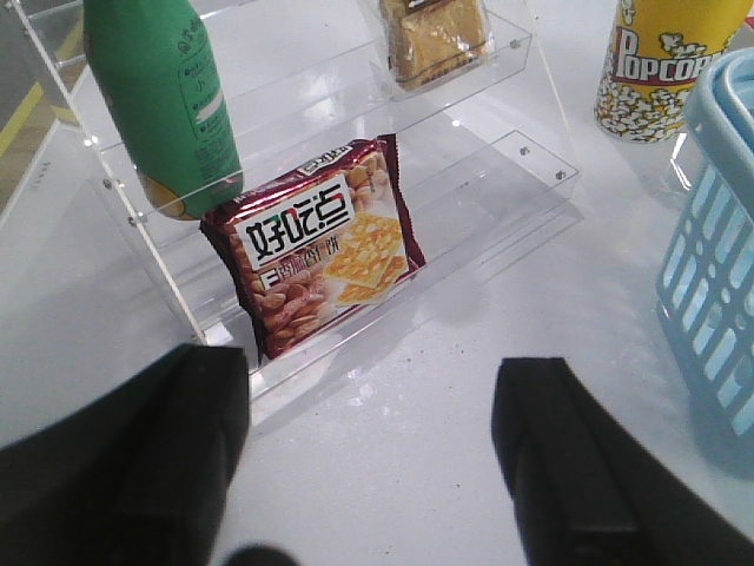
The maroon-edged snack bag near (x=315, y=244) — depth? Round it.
I'd say 39cm.
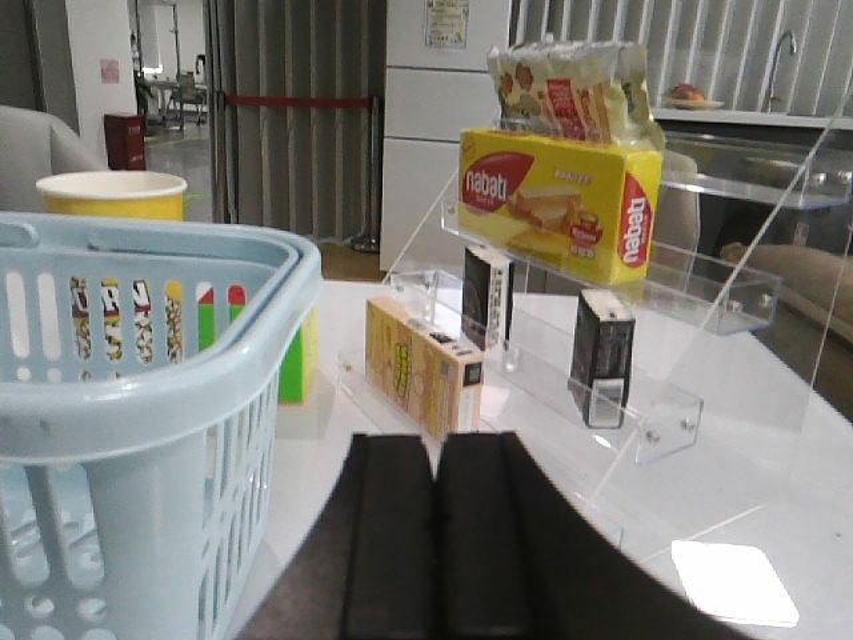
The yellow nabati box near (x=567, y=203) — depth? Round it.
I'd say 49cm.
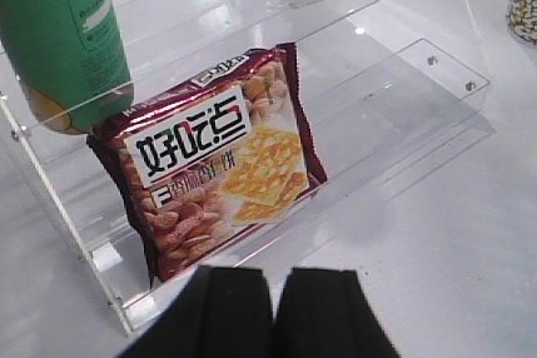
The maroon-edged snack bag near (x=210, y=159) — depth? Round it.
I'd say 39cm.
